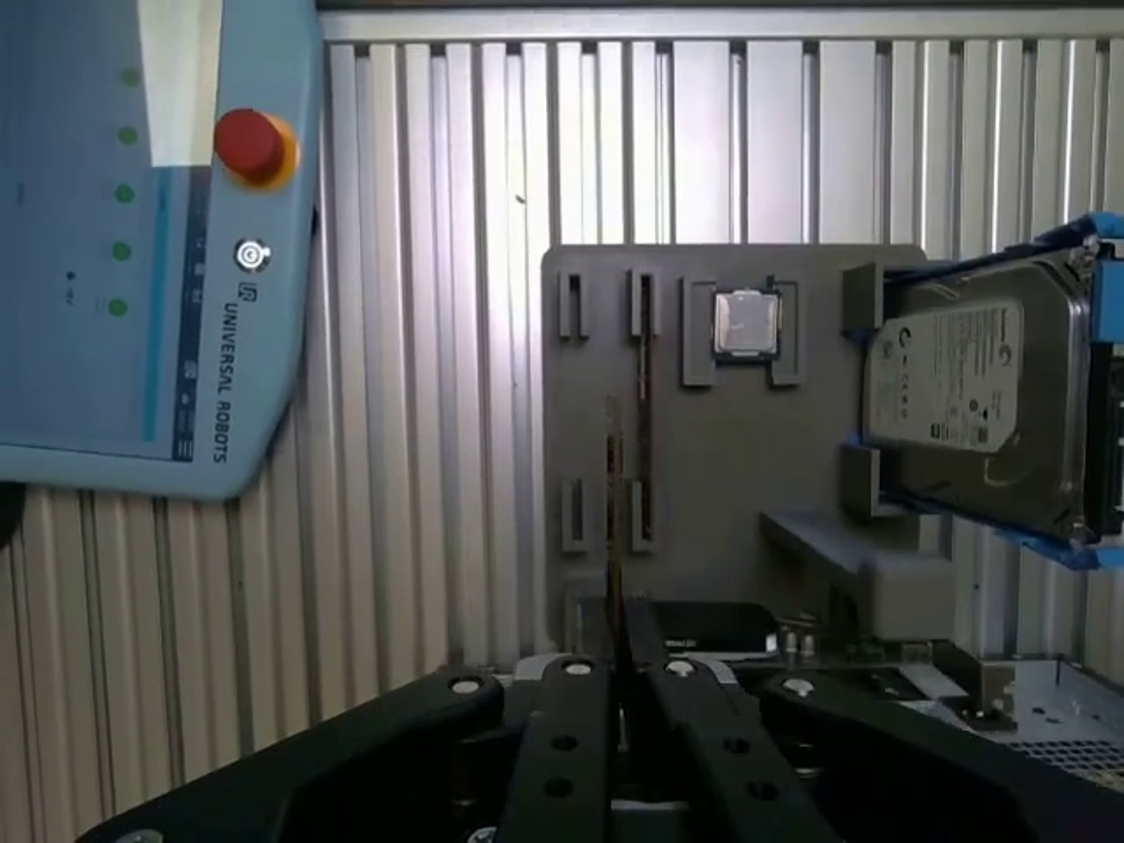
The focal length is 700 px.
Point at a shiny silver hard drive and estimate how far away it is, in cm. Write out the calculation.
Location: (977, 355)
Endpoints: (975, 514), (977, 270)
Size in pixels = sqrt((977 - 975)^2 + (514 - 270)^2) = 244 px
Real size: about 9.9 cm
Depth = focal length * real size / size in pixels = 700 * 9.9 / 244 = 28.4 cm
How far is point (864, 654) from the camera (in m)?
0.317
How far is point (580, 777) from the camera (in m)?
0.087
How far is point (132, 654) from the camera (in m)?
0.386
